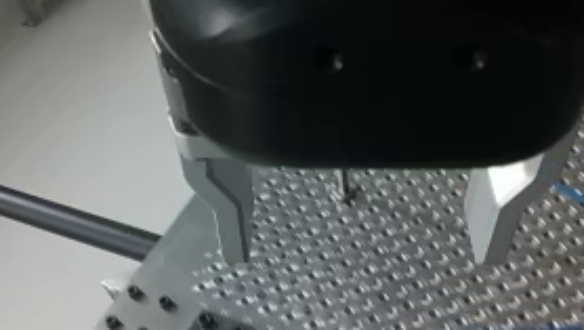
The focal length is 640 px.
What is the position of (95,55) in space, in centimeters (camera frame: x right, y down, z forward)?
(-61.0, -33.8, 204.0)

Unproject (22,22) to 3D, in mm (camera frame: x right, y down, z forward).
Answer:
(-913, -481, 2239)

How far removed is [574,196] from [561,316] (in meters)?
0.117

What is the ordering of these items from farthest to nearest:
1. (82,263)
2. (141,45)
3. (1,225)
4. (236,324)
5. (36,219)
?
(141,45) > (1,225) > (82,263) > (36,219) > (236,324)

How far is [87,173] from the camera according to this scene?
1.690m

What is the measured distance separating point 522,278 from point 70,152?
149.9cm

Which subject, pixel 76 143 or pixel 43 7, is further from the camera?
pixel 43 7

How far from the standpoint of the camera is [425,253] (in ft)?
1.657

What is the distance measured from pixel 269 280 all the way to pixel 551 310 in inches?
8.40

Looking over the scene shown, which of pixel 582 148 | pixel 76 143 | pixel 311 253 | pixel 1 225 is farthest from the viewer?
pixel 76 143

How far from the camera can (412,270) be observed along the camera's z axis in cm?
49.7

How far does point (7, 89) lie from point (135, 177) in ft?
2.069

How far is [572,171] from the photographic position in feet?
1.784

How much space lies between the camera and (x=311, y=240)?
53.0 cm

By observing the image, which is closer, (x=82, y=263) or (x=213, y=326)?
(x=213, y=326)

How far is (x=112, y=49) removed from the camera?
2.049 meters

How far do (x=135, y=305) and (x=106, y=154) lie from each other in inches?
50.47

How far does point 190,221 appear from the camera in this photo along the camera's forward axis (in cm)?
56.4

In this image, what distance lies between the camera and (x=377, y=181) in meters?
0.566

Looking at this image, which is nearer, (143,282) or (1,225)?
(143,282)

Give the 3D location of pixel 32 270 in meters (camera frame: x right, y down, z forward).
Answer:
(-0.611, 0.248, 1.517)

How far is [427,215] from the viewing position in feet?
1.741

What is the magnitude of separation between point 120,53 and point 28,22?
0.420 meters
